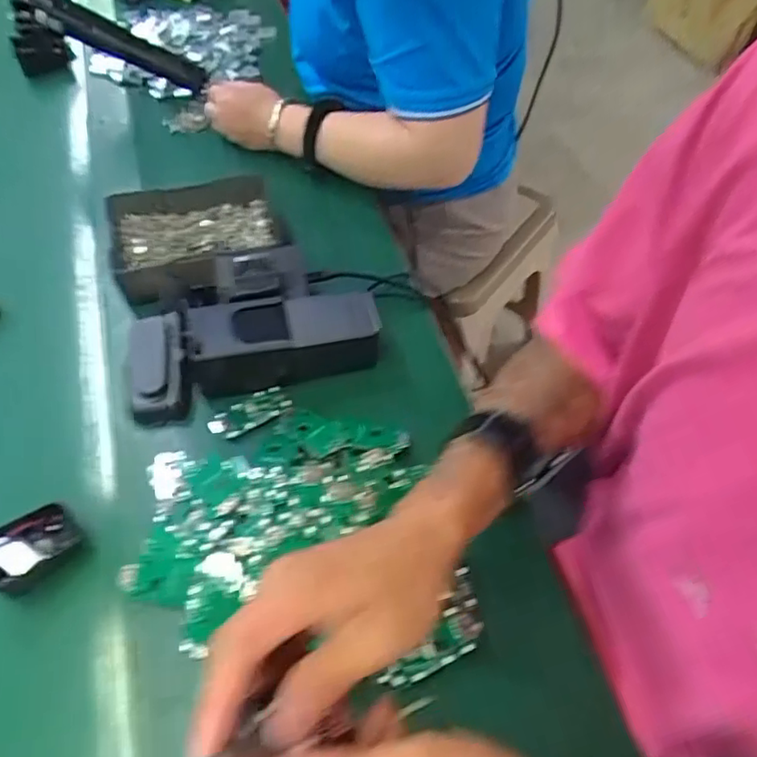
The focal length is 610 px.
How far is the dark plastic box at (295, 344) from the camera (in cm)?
52.2
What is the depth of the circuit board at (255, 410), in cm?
51.1
